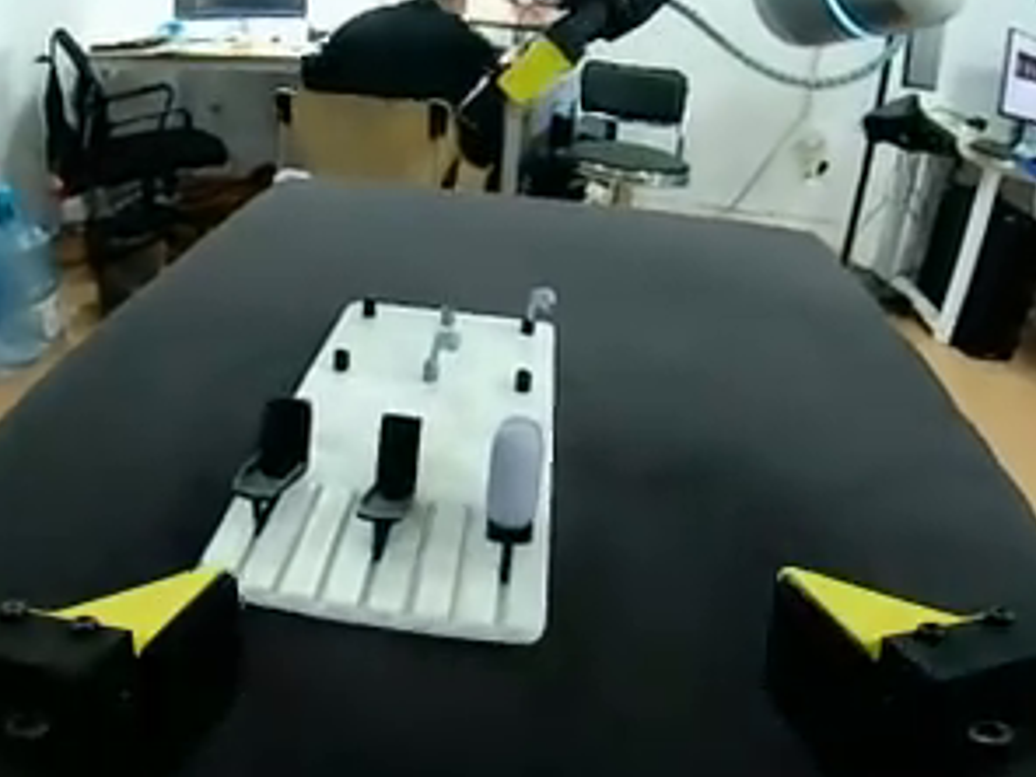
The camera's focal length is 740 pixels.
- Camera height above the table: 9.9 in
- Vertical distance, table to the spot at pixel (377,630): 0.0 in
